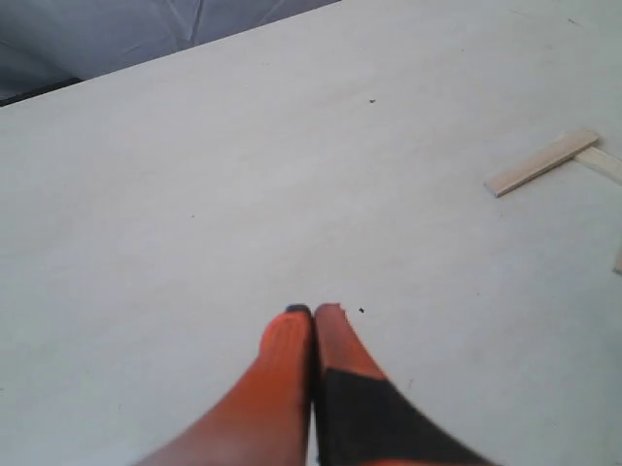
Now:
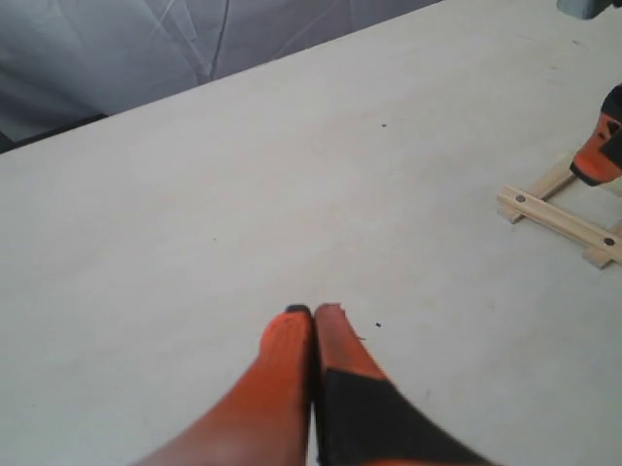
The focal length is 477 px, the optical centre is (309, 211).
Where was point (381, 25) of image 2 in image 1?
out of view
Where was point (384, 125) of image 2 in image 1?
[372, 101]
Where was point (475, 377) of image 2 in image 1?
[461, 364]
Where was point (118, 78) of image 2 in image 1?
[92, 39]
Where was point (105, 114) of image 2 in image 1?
[78, 78]
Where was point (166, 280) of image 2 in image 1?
[145, 259]
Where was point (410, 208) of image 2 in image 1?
[399, 189]
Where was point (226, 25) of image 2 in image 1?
out of view
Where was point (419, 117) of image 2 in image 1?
[410, 94]
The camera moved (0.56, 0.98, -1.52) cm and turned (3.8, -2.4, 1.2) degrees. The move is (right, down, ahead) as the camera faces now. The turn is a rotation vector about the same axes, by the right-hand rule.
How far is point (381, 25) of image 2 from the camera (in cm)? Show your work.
In image 1: out of view, so can't triangulate
Depth: about 65.9 cm
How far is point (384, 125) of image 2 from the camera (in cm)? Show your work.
In image 1: (372, 101)
Lens distortion: small
Corrected for the turn = (372, 101) rotated by (-3.8, 2.4, -1.2) degrees = (390, 132)
Disparity in y = 132 - 125 = 7 px, too small to triangulate
Depth: about 53.1 cm
